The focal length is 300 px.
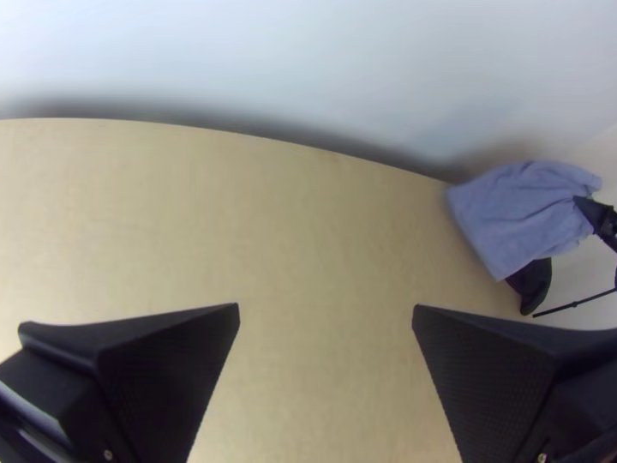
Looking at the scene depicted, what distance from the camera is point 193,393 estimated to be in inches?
2.86

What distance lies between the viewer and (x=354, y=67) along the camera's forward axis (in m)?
0.429

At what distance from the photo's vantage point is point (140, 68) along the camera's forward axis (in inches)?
13.81

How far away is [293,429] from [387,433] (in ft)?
0.460

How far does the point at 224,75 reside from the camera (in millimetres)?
409

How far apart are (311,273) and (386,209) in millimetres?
191

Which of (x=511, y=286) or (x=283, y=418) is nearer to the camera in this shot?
(x=283, y=418)

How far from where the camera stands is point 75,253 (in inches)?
9.28

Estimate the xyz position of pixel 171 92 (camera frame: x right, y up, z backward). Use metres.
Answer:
(-0.228, 0.230, -0.413)

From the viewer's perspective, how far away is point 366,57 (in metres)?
0.411

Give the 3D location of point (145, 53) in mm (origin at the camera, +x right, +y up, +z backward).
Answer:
(-245, 263, -330)

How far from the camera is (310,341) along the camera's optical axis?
0.326 meters

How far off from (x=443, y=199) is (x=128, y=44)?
2.126 ft

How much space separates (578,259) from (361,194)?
6.062ft

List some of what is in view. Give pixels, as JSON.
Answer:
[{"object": "t-shirt", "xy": [521, 214]}]

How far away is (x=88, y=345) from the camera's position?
42mm

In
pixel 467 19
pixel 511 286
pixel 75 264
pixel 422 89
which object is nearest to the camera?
pixel 75 264

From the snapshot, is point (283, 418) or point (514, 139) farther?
point (514, 139)
